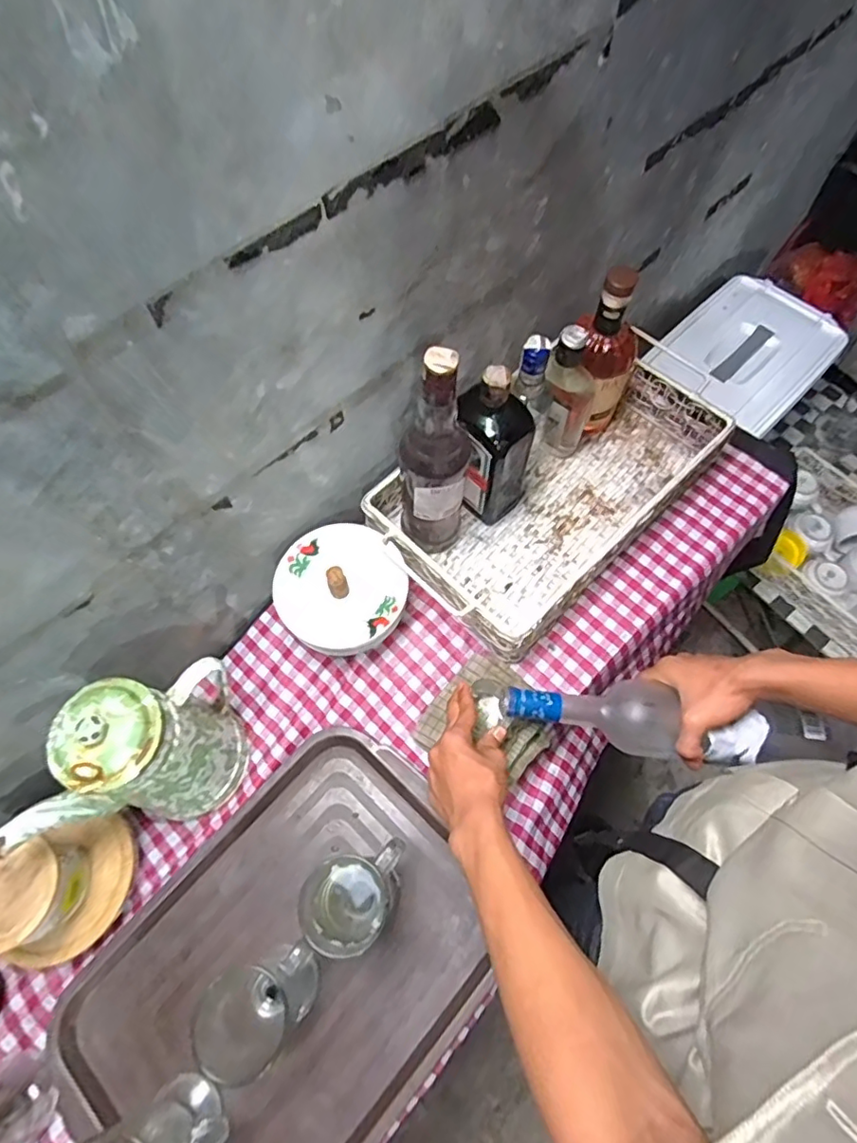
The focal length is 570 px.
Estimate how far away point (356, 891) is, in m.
0.51
